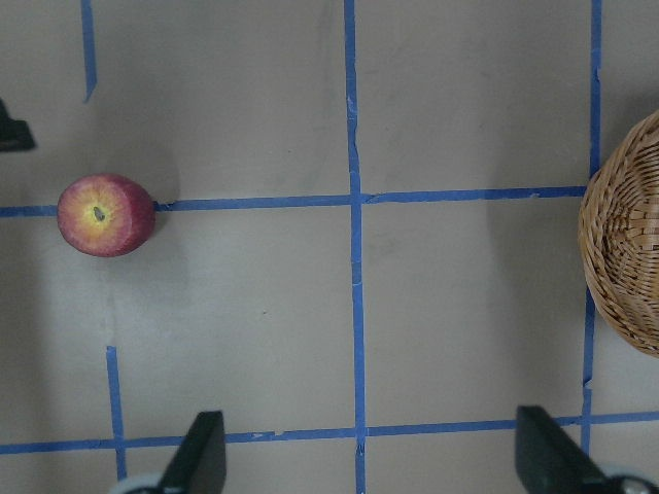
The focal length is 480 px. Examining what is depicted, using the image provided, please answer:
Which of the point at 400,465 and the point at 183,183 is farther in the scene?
the point at 400,465

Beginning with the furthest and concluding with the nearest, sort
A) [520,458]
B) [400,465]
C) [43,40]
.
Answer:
1. [400,465]
2. [43,40]
3. [520,458]

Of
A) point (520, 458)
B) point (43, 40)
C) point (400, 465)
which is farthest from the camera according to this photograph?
point (400, 465)

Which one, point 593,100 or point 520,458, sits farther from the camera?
point 593,100

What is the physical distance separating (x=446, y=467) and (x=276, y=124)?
39.0 cm

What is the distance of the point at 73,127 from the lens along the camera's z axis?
17.62 inches

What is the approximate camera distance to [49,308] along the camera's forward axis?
0.47 meters

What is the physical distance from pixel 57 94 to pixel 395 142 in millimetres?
320

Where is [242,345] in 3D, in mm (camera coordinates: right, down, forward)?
(-89, 98, 477)

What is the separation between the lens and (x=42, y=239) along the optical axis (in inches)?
18.05

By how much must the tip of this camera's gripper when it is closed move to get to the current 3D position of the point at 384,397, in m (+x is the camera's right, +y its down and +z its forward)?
(0.042, 0.096, 0.328)

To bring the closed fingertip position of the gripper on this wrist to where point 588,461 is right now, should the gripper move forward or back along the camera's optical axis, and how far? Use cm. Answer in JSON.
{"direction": "back", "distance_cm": 4.8}

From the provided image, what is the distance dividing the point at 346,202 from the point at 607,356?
31.3 centimetres

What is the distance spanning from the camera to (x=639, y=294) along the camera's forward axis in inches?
18.54

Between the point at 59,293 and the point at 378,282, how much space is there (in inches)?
12.27

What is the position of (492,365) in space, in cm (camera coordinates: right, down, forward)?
(16.4, 12.1, 48.9)

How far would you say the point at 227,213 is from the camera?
461mm

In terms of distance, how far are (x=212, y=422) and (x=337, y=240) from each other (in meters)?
0.34

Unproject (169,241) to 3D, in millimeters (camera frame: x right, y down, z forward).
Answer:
(-157, -6, 463)

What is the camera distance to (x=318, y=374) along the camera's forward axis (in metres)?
0.48

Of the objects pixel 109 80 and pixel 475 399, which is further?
pixel 475 399

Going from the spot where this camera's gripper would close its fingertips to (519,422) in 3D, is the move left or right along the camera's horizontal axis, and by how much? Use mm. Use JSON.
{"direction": "right", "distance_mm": 44}

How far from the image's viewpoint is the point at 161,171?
1.493ft

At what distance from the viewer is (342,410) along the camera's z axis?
48.8 cm

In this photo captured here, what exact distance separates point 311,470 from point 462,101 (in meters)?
0.40

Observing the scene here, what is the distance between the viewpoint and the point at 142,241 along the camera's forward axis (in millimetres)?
427

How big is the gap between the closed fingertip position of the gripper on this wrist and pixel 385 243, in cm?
31.9
